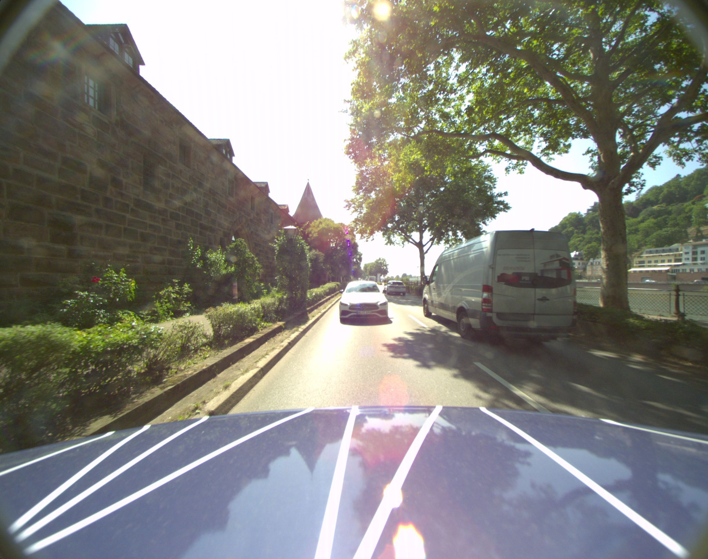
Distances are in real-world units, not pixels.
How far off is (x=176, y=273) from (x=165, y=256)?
1.00m

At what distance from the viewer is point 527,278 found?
436cm

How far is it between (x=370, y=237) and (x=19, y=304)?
28.9 m

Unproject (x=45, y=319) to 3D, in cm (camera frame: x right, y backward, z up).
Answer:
(-754, -604, -89)

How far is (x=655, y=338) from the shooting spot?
5167 millimetres

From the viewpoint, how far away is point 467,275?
6162 mm

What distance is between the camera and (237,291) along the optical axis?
42.7ft

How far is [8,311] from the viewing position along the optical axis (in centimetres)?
579

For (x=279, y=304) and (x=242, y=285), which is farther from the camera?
(x=242, y=285)

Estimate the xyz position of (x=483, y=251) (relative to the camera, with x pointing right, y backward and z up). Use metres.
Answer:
(2.86, -5.56, 0.69)

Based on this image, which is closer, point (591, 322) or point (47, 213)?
point (591, 322)

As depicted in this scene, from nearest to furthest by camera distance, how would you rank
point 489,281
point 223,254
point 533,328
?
1. point 533,328
2. point 489,281
3. point 223,254

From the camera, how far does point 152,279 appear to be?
10249 mm

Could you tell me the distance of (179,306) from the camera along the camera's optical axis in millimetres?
9244

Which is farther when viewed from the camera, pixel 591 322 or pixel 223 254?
pixel 223 254

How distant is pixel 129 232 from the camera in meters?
9.15

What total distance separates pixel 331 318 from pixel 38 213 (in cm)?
898

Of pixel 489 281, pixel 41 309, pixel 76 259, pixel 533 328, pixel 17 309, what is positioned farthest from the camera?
pixel 76 259

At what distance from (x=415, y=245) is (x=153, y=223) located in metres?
27.6

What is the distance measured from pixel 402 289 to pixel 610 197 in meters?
16.4

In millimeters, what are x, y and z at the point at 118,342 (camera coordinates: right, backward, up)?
(-2686, -2821, -684)

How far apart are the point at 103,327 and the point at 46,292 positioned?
6.68 ft

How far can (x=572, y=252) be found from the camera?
4.32 meters
